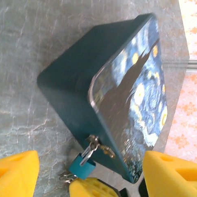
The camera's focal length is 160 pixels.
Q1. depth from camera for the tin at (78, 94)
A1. Roughly 11.9 cm from the viewpoint.

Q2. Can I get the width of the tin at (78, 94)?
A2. My estimate is 14.0 cm.

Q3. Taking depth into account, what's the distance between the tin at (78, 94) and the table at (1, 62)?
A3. Straight line: 7.3 cm.

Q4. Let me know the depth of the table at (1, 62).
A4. 13.4 cm, roughly.

